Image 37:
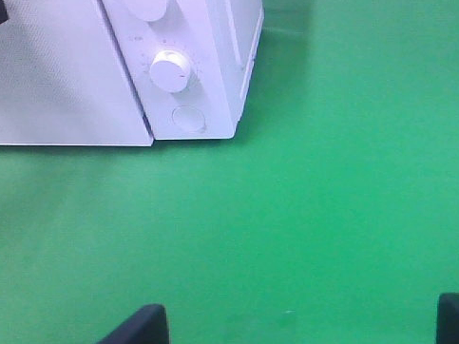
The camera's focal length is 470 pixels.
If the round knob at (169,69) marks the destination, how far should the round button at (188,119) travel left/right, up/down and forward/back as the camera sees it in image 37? 0.4 cm left / 3.5 cm up / 6.0 cm back
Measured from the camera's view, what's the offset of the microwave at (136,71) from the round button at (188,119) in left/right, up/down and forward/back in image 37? 4.2 cm left / 3.9 cm up / 4.0 cm back
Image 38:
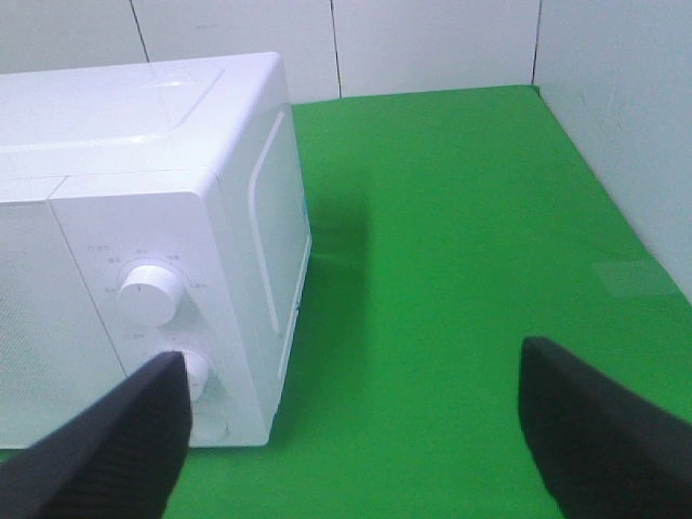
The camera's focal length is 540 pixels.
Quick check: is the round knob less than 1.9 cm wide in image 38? No
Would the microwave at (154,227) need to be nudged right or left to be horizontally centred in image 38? Right
